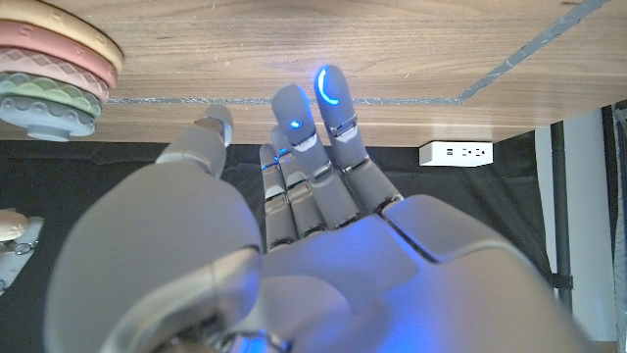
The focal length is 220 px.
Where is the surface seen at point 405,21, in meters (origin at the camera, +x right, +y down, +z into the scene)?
(0.081, -0.124, 0.184)

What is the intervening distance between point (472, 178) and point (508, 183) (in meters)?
0.071

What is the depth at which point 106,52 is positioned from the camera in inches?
8.36

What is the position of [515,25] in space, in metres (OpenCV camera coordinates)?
(0.174, -0.121, 0.184)

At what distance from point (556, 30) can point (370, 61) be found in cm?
15.4

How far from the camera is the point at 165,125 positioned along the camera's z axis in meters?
0.465

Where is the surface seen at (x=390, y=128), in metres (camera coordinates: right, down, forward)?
(0.166, -0.098, 0.445)

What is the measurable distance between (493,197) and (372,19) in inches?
21.74

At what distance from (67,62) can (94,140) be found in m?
0.569

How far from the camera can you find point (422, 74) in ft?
0.843

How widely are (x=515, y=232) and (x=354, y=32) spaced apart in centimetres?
58.2

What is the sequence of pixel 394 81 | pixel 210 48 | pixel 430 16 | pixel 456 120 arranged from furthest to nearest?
pixel 456 120, pixel 394 81, pixel 210 48, pixel 430 16

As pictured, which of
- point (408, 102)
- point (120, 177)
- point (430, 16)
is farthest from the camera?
point (120, 177)

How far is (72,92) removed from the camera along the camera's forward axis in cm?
19.6

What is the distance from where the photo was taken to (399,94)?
30.6cm

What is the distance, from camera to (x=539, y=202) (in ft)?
1.609

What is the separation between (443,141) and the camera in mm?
503

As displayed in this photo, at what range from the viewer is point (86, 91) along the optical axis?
0.207 metres

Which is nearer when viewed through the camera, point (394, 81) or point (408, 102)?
point (394, 81)

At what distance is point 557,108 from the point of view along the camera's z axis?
1.085ft

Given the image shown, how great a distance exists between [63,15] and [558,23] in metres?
0.410

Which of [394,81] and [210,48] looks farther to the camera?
[394,81]

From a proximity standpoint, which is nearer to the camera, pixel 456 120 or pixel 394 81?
pixel 394 81
